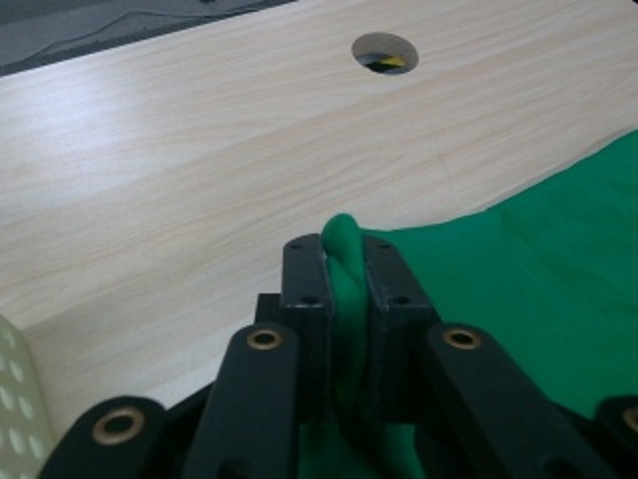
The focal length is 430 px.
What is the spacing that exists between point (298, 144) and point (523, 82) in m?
0.180

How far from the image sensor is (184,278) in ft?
0.692

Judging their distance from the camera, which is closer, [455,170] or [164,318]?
[164,318]

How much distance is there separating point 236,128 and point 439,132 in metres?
0.130

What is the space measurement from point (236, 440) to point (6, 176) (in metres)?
0.251

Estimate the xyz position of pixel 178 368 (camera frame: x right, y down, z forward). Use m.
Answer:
(-0.062, 0.057, 0.188)

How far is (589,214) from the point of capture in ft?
0.855

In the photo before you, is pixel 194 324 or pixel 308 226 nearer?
pixel 194 324

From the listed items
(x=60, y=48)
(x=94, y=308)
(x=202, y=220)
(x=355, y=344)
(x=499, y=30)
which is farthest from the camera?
(x=60, y=48)

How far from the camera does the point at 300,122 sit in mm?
276

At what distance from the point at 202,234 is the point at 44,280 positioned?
7.8 cm

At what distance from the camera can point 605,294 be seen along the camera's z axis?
23.2cm

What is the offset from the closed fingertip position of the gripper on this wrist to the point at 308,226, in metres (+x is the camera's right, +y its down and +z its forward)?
(-0.011, -0.015, 0.121)

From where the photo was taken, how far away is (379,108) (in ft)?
0.950

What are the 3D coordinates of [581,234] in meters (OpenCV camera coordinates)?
(0.150, -0.003, 0.253)

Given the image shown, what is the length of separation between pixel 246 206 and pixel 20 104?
161 mm

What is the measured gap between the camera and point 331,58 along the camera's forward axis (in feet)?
1.025

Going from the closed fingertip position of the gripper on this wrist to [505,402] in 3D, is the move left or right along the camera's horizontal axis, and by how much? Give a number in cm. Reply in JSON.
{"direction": "right", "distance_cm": 1.9}

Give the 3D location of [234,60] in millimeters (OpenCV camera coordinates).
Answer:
(-60, -126, 301)

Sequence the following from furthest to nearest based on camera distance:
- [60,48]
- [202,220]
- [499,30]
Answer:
[60,48] → [499,30] → [202,220]

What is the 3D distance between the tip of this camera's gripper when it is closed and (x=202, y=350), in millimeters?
107

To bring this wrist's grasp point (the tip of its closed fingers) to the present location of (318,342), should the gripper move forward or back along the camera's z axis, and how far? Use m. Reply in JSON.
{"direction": "back", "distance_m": 0.034}

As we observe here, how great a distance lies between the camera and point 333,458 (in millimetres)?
87

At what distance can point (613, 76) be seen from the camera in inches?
13.20

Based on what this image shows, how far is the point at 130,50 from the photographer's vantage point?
0.974ft

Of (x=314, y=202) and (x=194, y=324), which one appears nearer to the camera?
(x=194, y=324)

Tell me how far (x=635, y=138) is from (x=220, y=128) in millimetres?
272
